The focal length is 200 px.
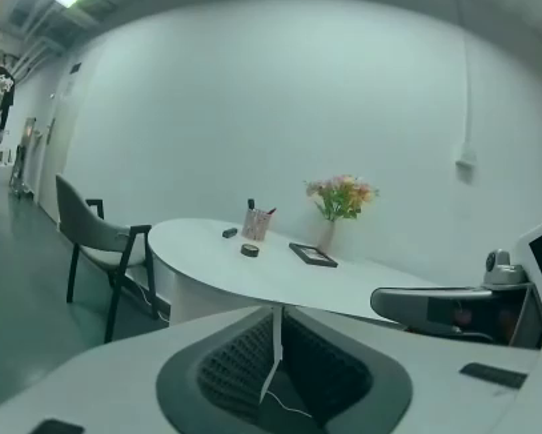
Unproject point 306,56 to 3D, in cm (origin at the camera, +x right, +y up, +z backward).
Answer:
(18.1, 83.1, -85.7)

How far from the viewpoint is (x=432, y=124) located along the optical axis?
72.3 cm

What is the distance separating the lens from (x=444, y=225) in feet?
2.430

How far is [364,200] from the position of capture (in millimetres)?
657

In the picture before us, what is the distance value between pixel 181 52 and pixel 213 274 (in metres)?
1.502

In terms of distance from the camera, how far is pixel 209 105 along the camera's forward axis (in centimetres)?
102.4

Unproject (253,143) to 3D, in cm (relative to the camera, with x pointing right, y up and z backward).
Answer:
(-8.8, 36.8, -96.1)

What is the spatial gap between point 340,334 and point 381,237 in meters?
0.879

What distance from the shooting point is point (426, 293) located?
0.129 m

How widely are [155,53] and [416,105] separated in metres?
1.770

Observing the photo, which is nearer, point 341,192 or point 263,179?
point 341,192

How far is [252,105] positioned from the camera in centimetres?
95.4

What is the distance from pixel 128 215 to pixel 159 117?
2.260 ft

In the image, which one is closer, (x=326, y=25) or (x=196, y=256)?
(x=196, y=256)

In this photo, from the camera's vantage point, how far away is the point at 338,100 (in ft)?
2.737

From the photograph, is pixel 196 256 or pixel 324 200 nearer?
pixel 196 256

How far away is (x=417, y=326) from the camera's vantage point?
0.127m

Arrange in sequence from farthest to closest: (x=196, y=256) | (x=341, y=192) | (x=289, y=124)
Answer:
1. (x=289, y=124)
2. (x=341, y=192)
3. (x=196, y=256)

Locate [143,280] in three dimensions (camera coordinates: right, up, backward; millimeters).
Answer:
(-903, -453, -1271)

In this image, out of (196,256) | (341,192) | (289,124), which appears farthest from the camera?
(289,124)

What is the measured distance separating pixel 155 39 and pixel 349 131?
1672mm

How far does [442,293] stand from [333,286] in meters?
0.363

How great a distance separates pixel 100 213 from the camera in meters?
1.068
